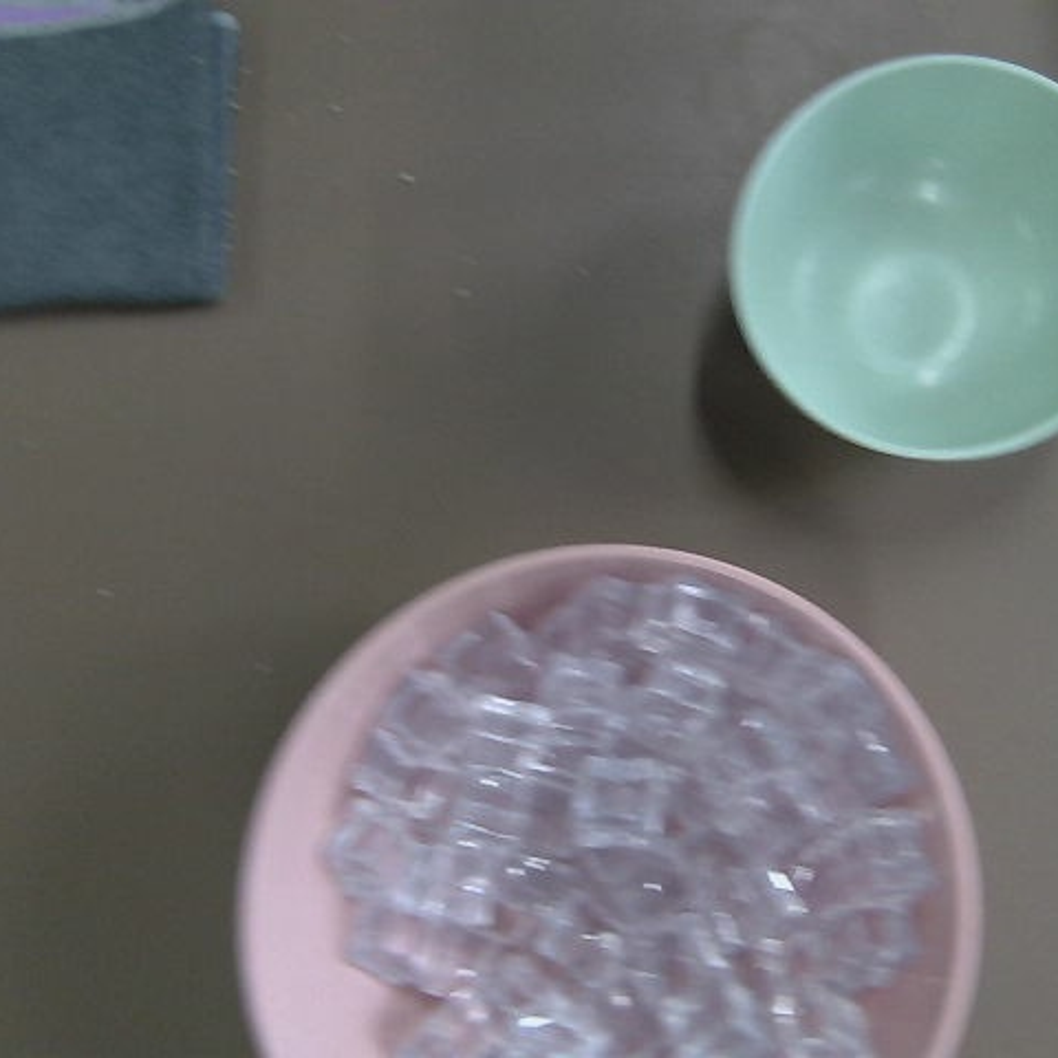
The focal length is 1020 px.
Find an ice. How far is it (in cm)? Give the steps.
Position in the image: (624, 847)
Edges: (342, 817), (926, 817)
Size in the image = 926 - 342 = 584 px
Physical size ≈ 17.5 cm
Distance from the camera = focal length × physical size / size in the image = 1020 × 17.5 / 584 = 30.6 cm
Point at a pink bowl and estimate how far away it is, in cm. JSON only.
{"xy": [285, 884], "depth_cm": 29.6}
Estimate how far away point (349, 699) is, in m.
0.299
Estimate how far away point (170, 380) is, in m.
0.398
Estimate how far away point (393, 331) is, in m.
0.394
